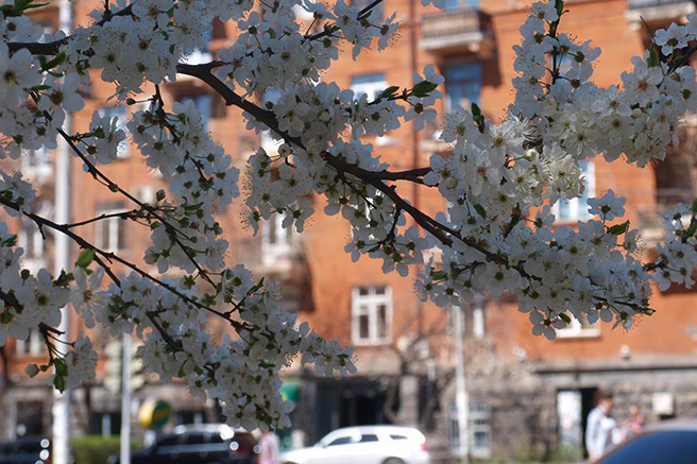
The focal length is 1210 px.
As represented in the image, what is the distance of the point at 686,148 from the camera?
98.4 feet

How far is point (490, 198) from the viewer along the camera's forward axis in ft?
13.3

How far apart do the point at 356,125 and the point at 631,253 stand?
117 cm

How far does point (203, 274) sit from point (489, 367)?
93.9 feet

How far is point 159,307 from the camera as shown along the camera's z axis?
513 cm

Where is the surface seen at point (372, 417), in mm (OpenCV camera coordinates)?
(713, 5543, 36000)

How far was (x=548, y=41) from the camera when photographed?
4.50 m

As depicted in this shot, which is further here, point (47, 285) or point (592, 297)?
point (592, 297)

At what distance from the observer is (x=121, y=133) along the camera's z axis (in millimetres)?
4711

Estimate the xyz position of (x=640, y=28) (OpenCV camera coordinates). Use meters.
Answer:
(7.54, -5.27, 31.20)

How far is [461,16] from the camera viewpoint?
33.6 metres

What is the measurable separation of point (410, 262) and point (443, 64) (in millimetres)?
29982

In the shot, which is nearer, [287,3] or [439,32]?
[287,3]

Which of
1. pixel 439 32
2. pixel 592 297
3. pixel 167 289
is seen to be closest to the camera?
pixel 592 297

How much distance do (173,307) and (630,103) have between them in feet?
6.97

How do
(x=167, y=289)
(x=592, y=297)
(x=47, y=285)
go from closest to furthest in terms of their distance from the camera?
(x=47, y=285) < (x=592, y=297) < (x=167, y=289)

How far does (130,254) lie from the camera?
36156mm

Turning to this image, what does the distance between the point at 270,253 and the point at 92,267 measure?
31619 millimetres

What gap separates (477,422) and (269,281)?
29205 mm

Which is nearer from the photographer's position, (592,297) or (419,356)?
(592,297)

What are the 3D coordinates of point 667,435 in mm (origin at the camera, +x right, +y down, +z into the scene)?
(1876, 1199, 7098)

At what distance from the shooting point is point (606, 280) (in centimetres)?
445

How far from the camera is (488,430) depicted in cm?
3312
